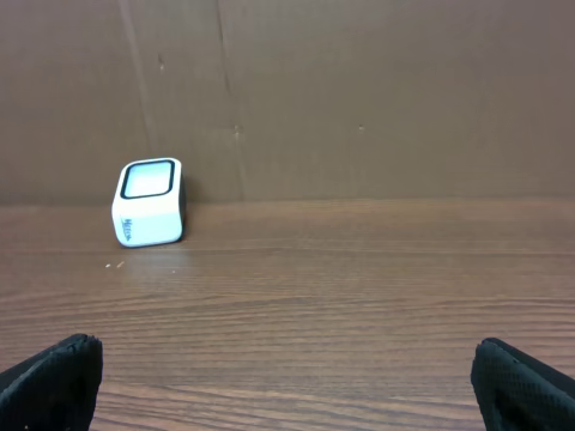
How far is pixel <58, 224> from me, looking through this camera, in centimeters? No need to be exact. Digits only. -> 63
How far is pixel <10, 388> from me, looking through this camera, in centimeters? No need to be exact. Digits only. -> 7
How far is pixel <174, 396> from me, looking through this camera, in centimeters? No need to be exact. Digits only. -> 31
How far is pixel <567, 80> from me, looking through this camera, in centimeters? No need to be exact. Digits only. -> 51
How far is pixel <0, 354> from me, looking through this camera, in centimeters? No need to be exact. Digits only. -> 37
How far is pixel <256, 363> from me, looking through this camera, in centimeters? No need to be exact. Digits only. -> 33
